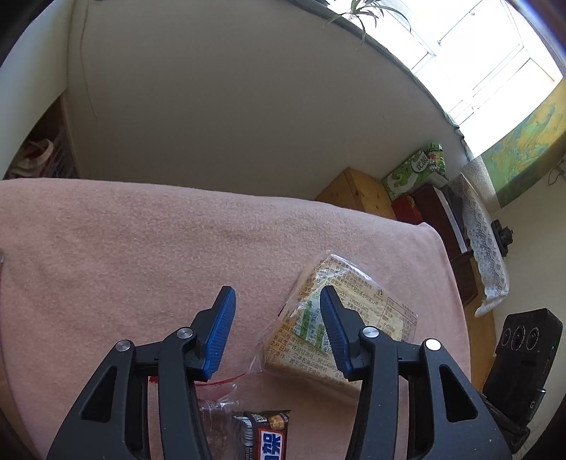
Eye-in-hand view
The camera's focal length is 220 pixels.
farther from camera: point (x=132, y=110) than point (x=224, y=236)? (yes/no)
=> yes
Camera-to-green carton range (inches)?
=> 27.5
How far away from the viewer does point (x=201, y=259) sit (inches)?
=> 5.5
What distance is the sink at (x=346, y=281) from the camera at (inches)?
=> no sink visible
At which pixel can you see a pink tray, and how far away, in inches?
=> not in view
